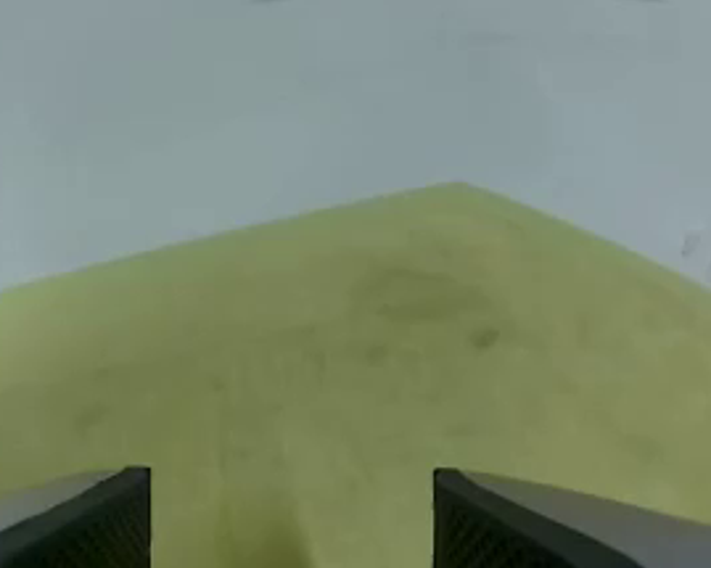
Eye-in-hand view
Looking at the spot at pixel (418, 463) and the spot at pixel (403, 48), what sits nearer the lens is the spot at pixel (418, 463).
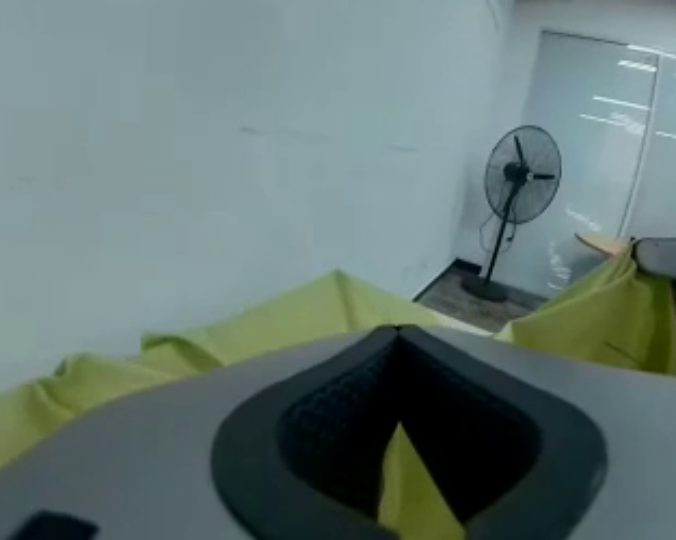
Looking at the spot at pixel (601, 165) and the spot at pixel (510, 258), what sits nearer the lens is the spot at pixel (601, 165).
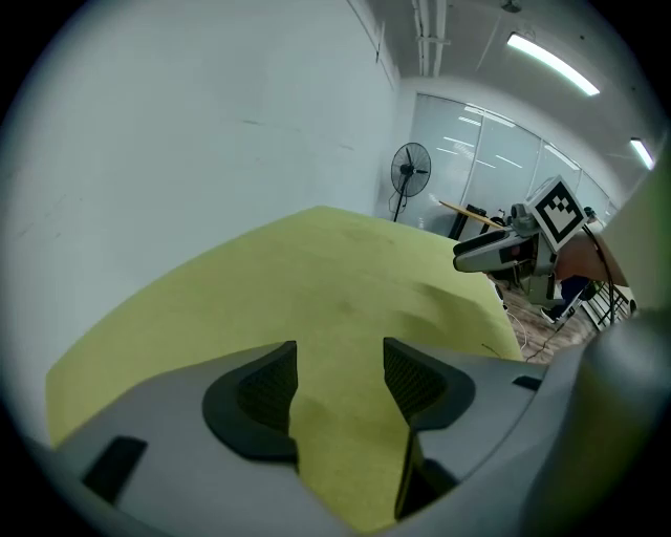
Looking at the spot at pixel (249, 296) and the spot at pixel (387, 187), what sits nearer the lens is the spot at pixel (249, 296).
